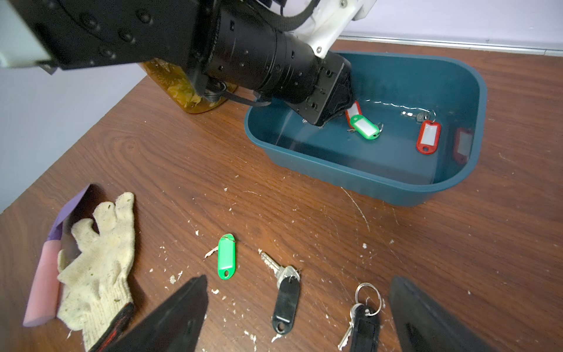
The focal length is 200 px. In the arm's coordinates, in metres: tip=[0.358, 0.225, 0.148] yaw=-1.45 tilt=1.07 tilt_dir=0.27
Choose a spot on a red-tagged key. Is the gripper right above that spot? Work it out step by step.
Red-tagged key: pixel (429, 136)
Spot straight below the gripper: (322, 305)
Error right in the picture ≈ 0.151 m
Error up in the picture ≈ 0.170 m
Picture right, in the arm's axes = (cos(yaw), sin(yaw)) = (cos(-1.45), sin(-1.45)) = (0.121, -0.993)
Picture up, in the arm's axes = (-sin(yaw), cos(yaw)) = (0.993, 0.121)
Move = error right × picture right + error up × picture up = 0.151 × (0.121, -0.993) + 0.170 × (0.993, 0.121) = (0.187, -0.129) m
Target = tip + move = (0.358, 0.225) + (0.187, -0.129) = (0.545, 0.096) m
Distance to move = √(0.187² + (-0.129)²) = 0.227 m
Lined up (within 0.02 m)? 0.227 ≥ 0.02, so no
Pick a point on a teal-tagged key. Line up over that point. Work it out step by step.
Teal-tagged key: pixel (225, 252)
Spot straight below the gripper: (322, 305)
Error right in the picture ≈ -0.116 m
Error up in the picture ≈ 0.053 m
Picture right, in the arm's axes = (cos(yaw), sin(yaw)) = (cos(-1.45), sin(-1.45)) = (0.121, -0.993)
Picture up, in the arm's axes = (-sin(yaw), cos(yaw)) = (0.993, 0.121)
Move = error right × picture right + error up × picture up = -0.116 × (0.121, -0.993) + 0.053 × (0.993, 0.121) = (0.039, 0.122) m
Target = tip + move = (0.358, 0.225) + (0.039, 0.122) = (0.397, 0.347) m
Distance to move = √(0.039² + 0.122²) = 0.128 m
Already lined up (within 0.02 m)? 0.128 ≥ 0.02, so no
